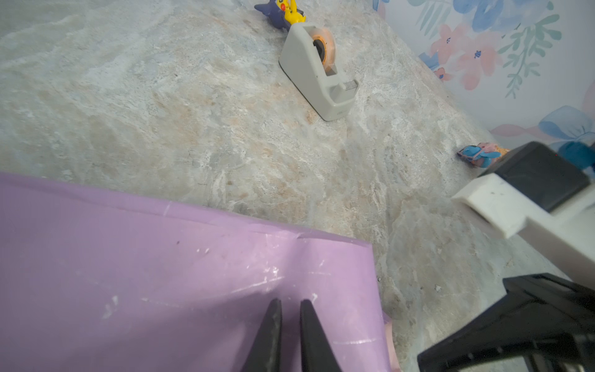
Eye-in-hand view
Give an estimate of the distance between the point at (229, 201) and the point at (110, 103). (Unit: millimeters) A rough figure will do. around 143 millimeters
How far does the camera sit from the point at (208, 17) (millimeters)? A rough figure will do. around 296 millimeters
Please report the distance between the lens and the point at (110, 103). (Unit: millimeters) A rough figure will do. around 197 millimeters
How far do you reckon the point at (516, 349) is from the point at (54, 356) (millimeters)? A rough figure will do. around 207 millimeters
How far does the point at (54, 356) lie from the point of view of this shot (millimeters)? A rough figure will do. around 69 millimeters
